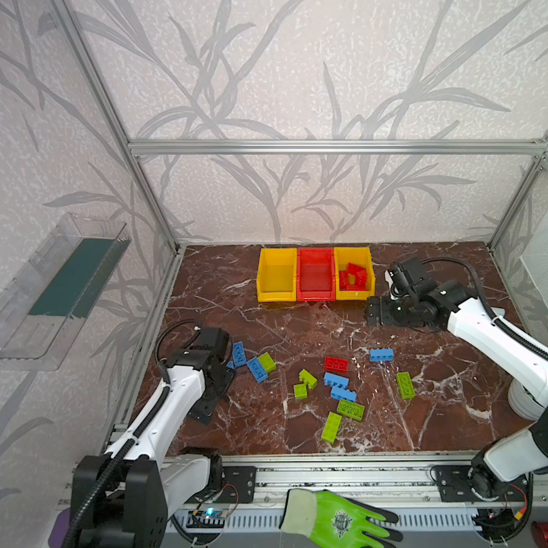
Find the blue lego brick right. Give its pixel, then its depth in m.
(377, 355), 0.932 m
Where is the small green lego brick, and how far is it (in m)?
(300, 392), 0.874 m
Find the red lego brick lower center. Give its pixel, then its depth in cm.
(340, 366), 92.2 cm
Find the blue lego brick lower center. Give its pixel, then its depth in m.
(337, 392), 0.857 m
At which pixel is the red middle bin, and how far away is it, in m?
(316, 266), 1.176 m
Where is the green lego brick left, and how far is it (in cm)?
(265, 360), 93.0 cm
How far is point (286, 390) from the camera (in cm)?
89.2
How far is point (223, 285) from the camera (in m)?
1.122
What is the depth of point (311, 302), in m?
1.076
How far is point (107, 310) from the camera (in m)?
0.904
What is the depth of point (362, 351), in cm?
96.3
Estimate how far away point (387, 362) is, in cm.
94.1
